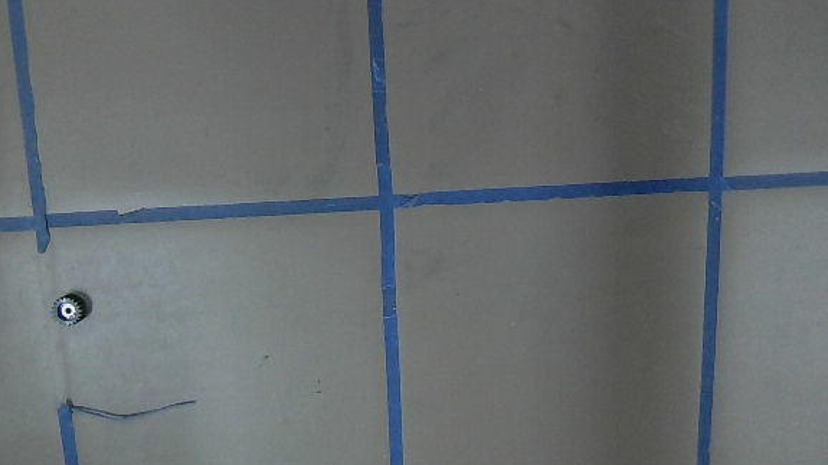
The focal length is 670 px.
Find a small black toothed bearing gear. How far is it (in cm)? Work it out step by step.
Position in the image: (74, 304)
Edges: (55, 316), (88, 300)
Apparent size = √((88 - 55)² + (316 - 300)²) = 37 px
Physical size ≈ 2.6 cm
Distance from the camera = focal length · physical size / apparent size = 670 · 2.6 / 37 = 47.1 cm
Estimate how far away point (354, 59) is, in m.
0.463
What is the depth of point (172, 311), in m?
0.491
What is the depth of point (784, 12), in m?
0.463
